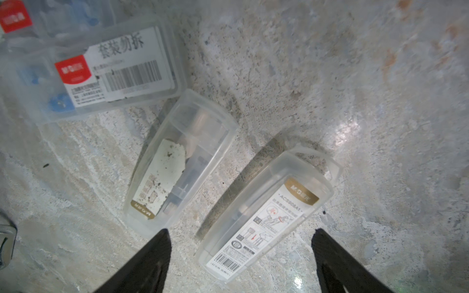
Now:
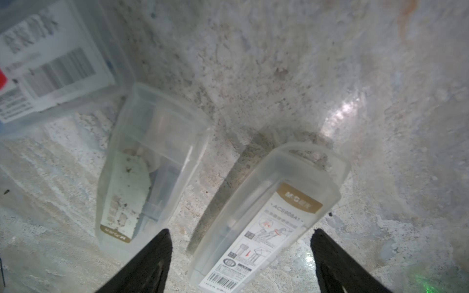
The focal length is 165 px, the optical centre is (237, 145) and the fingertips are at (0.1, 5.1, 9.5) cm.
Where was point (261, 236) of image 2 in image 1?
[267, 222]
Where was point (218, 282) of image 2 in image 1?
[224, 263]
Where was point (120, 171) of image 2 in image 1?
[162, 154]
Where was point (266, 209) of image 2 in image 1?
[274, 198]
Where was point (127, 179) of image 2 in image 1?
[166, 162]
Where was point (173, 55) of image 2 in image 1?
[216, 71]
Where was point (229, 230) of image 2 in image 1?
[241, 215]
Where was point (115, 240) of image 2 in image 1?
[141, 215]
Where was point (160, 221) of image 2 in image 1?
[182, 202]
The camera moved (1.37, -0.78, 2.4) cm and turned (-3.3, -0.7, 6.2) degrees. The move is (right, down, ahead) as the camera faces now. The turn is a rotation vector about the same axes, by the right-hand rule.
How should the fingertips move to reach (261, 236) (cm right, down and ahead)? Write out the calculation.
Match in image 1: (267, 222)
Lens distortion: small
With the camera's turn undone = (267, 222) rotated by (3.3, 0.7, -6.2) degrees = (276, 207)
Parallax in y = 207 - 236 = -29 px
Pixels from centre = 207 - 145 = 62 px
Depth = (focal length · move down - pixels from centre · move ahead) / parallax = (165 · (-0.78) - 62 · 2.4) / (-29) = (-128.7 - 148.8) / (-29) = -277.5 / (-29) = 9.6 cm
Right of the camera ≈ 1.4 cm
Down from the camera ≈ 5.0 cm
From the fingertips = (right, down, depth) - fingertips = (1.4, 5.0, 9.6) - (0.1, 5.1, 9.5) = (1.3, -0.1, 0.1) cm
Would the fingertips close on that exact spot? yes
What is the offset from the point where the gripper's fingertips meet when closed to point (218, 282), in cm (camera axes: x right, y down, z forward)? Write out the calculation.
Match in image 1: (224, 263)
Lens distortion: small
With the camera's turn undone = (224, 263) rotated by (3.3, 0.7, -6.2) degrees = (238, 250)
Parallax in y = 250 - 282 = -32 px
Pixels from centre = 250 - 145 = 105 px
Depth = (focal length · move down - pixels from centre · move ahead) / parallax = (165 · (-0.78) - 105 · 2.4) / (-32) = (-128.7 - 252) / (-32) = -380.7 / (-32) = 11.9 cm
Right of the camera ≈ -1.4 cm
Down from the camera ≈ 9.3 cm
From the fingertips = (right, down, depth) - fingertips = (-1.4, 9.3, 11.9) - (0.1, 5.1, 9.5) = (-1.5, 4.2, 2.4) cm
Would the fingertips close on that exact spot? no
